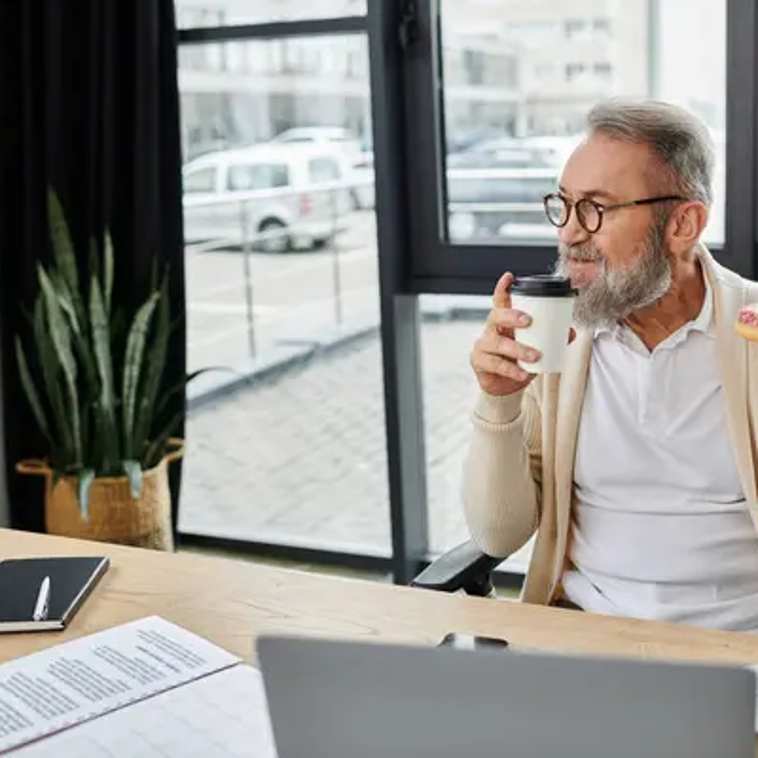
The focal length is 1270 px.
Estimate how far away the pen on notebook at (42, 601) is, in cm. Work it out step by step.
Edges: (49, 576), (38, 621)
Real size ≈ 6.2 cm
Apparent size = sqrt((49 - 38)^2 + (621 - 576)^2) = 46 px
Depth = focal length * real size / apparent size = 1270 * 6.2 / 46 = 171.2 cm
